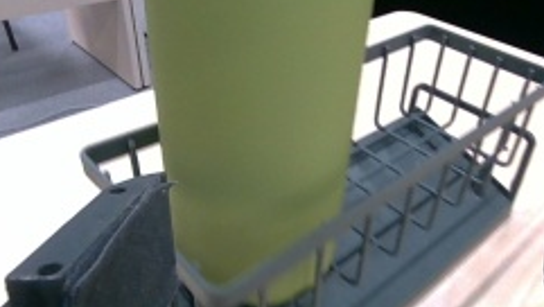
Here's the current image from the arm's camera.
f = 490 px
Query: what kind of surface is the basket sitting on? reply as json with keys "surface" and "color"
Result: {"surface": "tabletop", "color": "white"}
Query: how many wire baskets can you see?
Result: there's one wire basket.
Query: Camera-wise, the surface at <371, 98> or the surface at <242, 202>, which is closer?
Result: The surface at <242, 202>
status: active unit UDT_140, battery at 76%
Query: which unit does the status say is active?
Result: UDT_140
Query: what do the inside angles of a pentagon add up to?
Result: 540 degrees
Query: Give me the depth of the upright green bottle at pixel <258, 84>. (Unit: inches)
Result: 5.4 inches
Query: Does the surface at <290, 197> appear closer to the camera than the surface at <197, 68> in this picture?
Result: No
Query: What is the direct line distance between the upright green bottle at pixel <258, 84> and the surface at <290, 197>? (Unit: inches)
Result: 1.7 inches
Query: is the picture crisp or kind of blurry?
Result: kind of blurry
